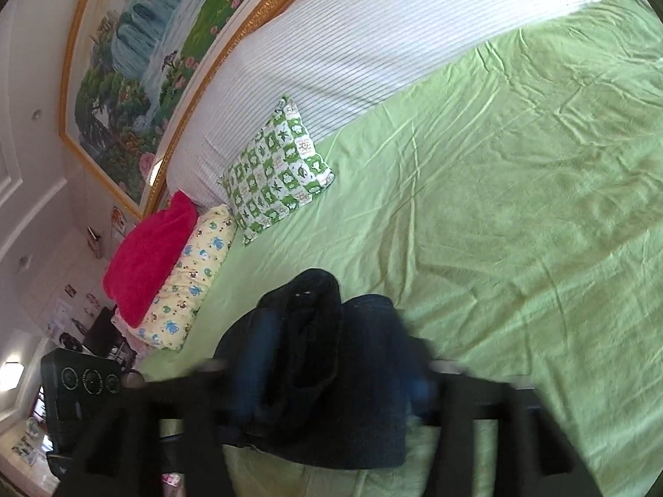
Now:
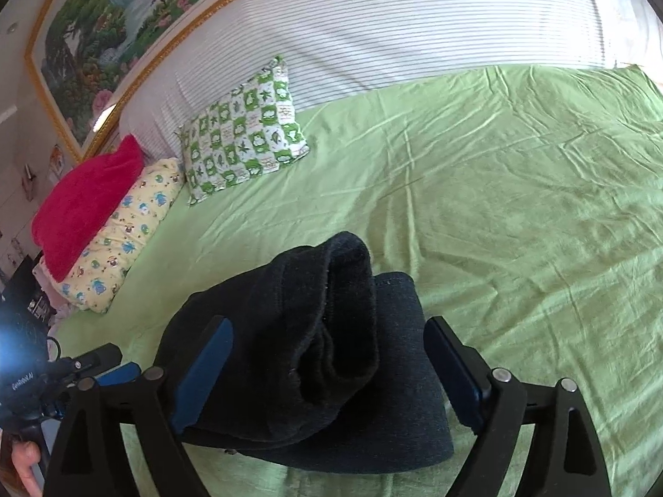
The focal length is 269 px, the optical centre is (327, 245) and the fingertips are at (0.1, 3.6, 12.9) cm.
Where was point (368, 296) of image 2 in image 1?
[336, 320]
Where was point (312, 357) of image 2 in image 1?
[281, 372]
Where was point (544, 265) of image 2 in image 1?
[530, 263]
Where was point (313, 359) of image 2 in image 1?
[281, 374]
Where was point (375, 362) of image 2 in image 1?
[332, 375]
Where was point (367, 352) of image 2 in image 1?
[328, 366]
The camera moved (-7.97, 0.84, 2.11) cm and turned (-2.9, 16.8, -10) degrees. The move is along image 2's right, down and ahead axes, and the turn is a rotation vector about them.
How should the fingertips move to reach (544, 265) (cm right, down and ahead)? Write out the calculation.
Same point in image 1: (530, 263)
Lens distortion: too large to triangulate
Depth ≈ 15.4 cm
Right of the camera ≈ 16.5 cm
Down from the camera ≈ 1.6 cm
Offset = (right, down, depth) - fingertips = (16.5, 1.6, 15.4) - (0.1, 3.6, 12.9) = (16.4, -2.0, 2.5) cm
Between the fingers? no
